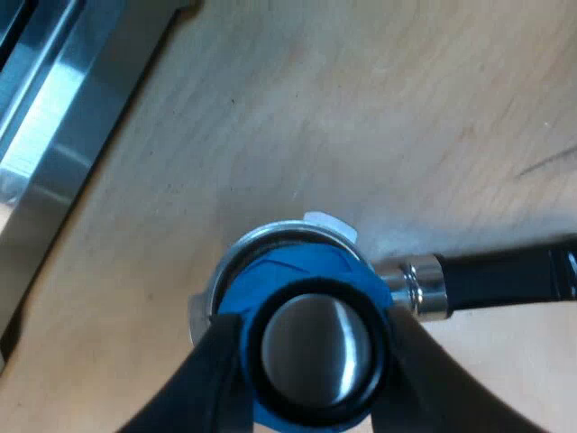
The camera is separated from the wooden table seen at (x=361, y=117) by 24.7 centimeters.
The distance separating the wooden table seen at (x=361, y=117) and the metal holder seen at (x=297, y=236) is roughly 8.9 centimeters.
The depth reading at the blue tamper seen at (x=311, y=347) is 8.9 centimeters.
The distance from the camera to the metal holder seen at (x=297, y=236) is 18.1 centimeters.
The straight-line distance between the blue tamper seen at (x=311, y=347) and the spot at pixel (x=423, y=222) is 16.5 centimeters.
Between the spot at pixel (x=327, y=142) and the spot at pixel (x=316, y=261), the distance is 11.5 centimeters.
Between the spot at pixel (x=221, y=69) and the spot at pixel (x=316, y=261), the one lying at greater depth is the spot at pixel (x=221, y=69).
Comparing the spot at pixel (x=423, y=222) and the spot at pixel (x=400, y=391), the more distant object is the spot at pixel (x=423, y=222).
